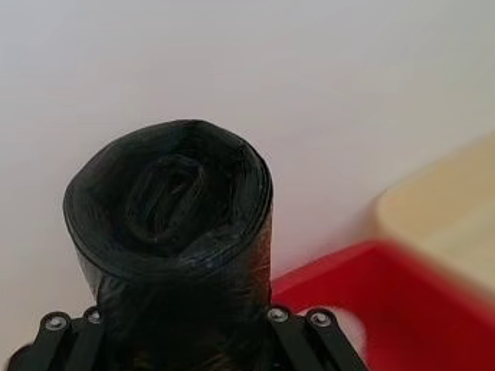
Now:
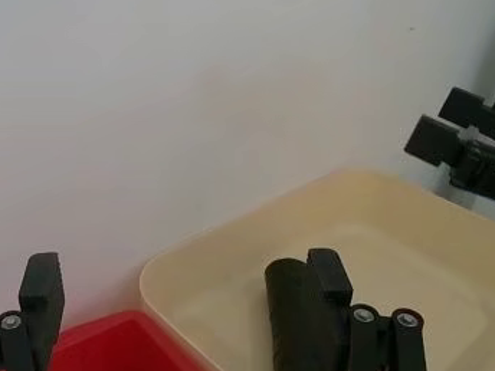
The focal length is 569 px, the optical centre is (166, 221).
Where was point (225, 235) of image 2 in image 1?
[459, 166]
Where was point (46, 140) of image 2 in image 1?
[282, 74]
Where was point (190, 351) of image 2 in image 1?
[448, 271]
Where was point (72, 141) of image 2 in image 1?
[304, 74]
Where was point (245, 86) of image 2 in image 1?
[471, 0]
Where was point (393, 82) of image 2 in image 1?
out of view
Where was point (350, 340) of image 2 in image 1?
on the gripper
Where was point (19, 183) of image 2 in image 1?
[260, 119]
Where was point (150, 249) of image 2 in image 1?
[383, 184]
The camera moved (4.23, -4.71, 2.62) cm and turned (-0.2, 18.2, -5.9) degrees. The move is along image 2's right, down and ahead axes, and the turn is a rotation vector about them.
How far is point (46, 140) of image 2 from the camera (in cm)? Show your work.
Same point in image 1: (282, 74)
Lens distortion: small
With the camera's turn undone = (282, 74) rotated by (0.2, -18.2, 5.9) degrees = (114, 78)
Parallax in x = 114 − 46 = 68 px
Pixels from centre = 114 − 166 = -52 px
Depth = (focal length × move right − pixels from centre × move ahead) / parallax = (569 × 4.23 − (-52) × 2.62) / 68 = (2406.87 − (-136.24)) / 68 = 2543.11 / 68 = 37.4 cm
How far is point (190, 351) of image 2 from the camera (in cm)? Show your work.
Same point in image 1: (448, 271)
Lens distortion: small
With the camera's turn undone = (448, 271) rotated by (0.2, -18.2, 5.9) degrees = (242, 282)
Parallax in y = 282 − 351 = -69 px
Pixels from centre = 282 − 221 = 61 px
Depth = (focal length × move down − pixels from centre × move ahead) / parallax = (569 × (-4.71) − 61 × 2.62) / (-69) = (-2679.99 − 159.82) / (-69) = -2839.81 / (-69) = 41.2 cm
